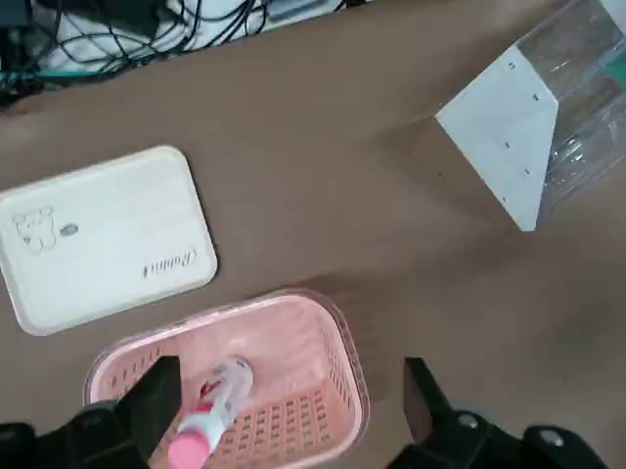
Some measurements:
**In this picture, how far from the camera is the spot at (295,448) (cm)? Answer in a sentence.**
The distance between the camera and the spot at (295,448) comes out to 44.8cm.

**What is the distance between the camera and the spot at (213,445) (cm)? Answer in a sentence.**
In this image, the depth of the spot at (213,445) is roughly 38.3cm.

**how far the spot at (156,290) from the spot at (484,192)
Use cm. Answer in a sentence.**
The distance from the spot at (156,290) to the spot at (484,192) is 54.1cm.

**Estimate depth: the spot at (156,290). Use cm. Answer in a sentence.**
The spot at (156,290) sits 57.9cm from the camera.

